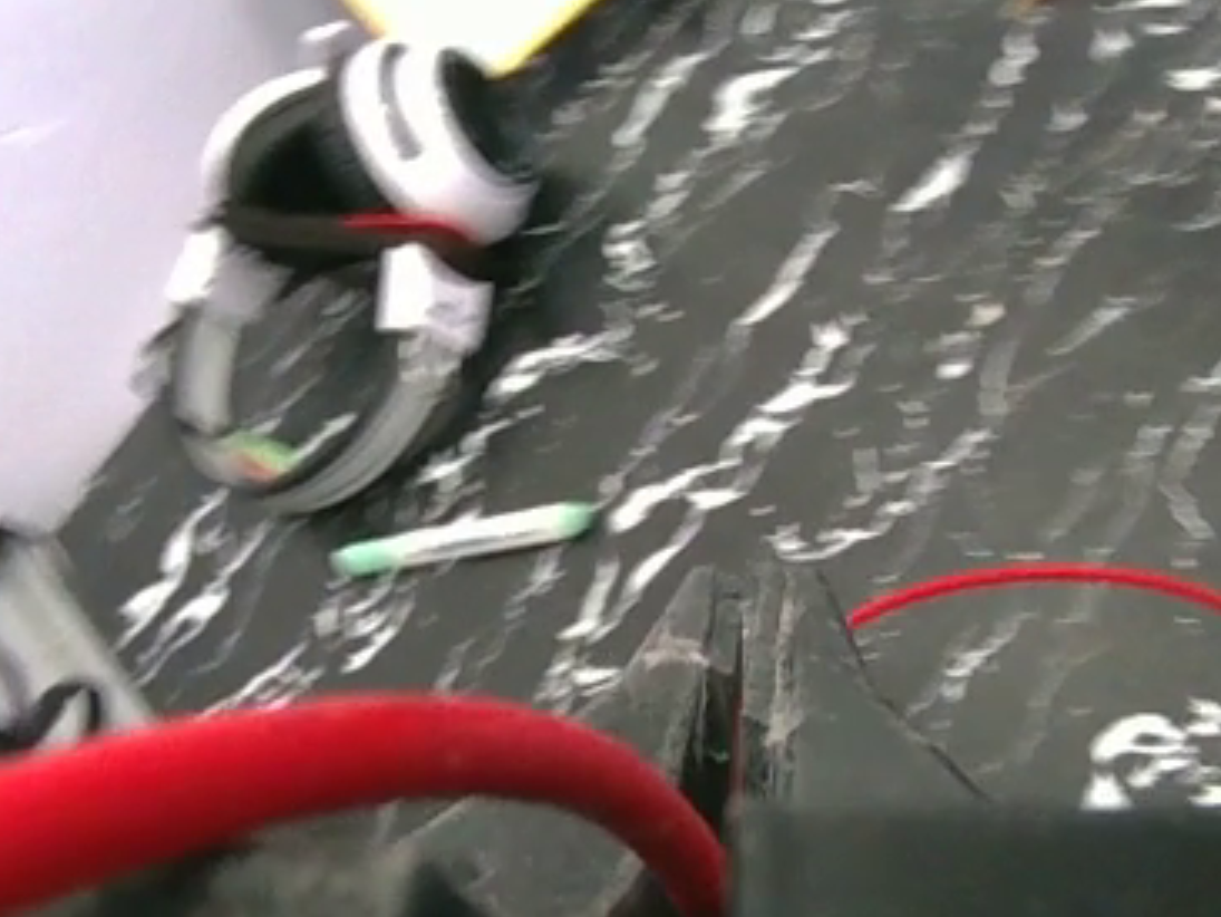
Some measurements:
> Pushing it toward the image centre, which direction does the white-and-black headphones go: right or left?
Right
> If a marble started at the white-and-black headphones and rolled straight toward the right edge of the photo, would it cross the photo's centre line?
Yes
